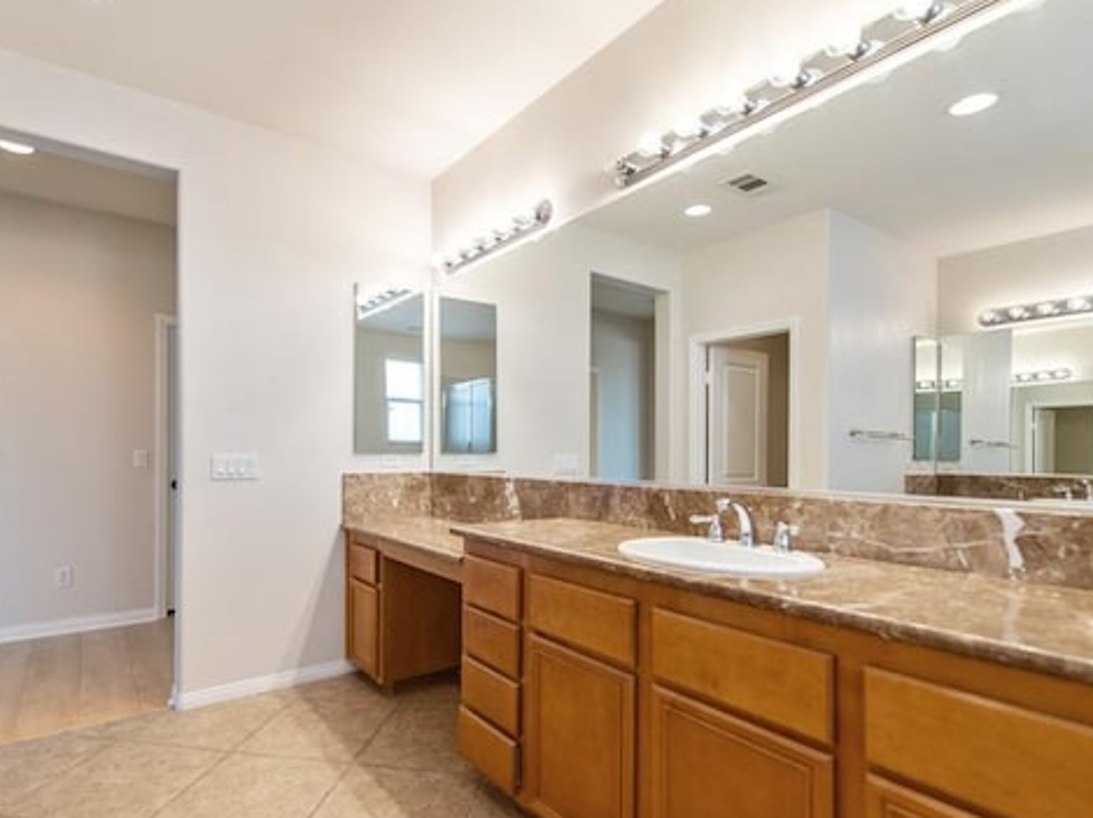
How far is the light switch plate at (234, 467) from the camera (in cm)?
283.2
